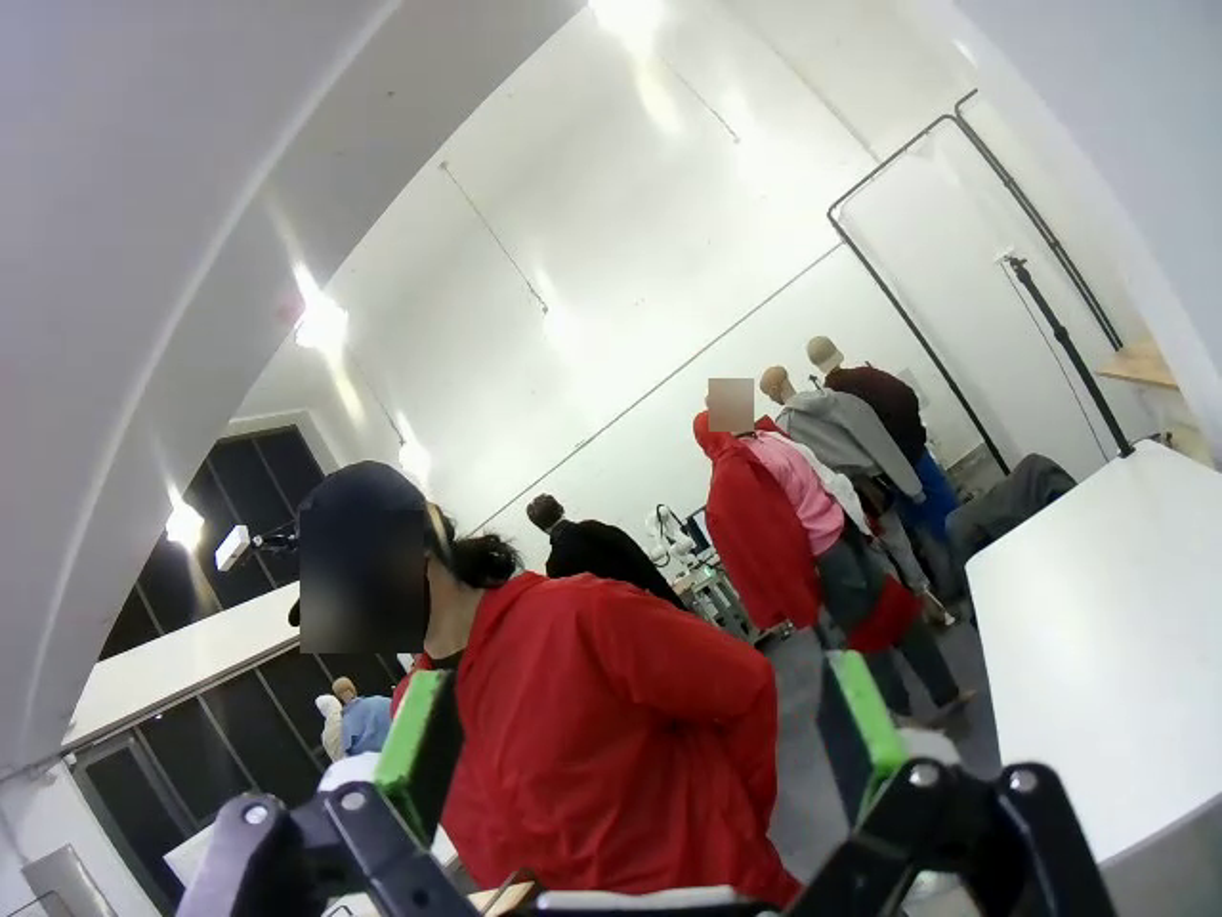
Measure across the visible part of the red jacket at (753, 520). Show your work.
True size ≈ 29.4 cm
Endpoints: (713, 539), (789, 504)
Apparent size = √((789 - 713)² + (539 - 504)²) = 84 px
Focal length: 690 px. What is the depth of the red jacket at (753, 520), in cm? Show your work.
Depth = focal length · true size / apparent size = 690 · 29.4 / 84 = 241.5 cm
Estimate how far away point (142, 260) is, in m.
1.267
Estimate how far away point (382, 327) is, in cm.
650.5
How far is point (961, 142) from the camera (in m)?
2.882
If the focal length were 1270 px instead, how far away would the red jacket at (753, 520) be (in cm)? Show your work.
Depth = focal length · true size / apparent size = 1270 · 29.4 / 84 = 444.5 cm
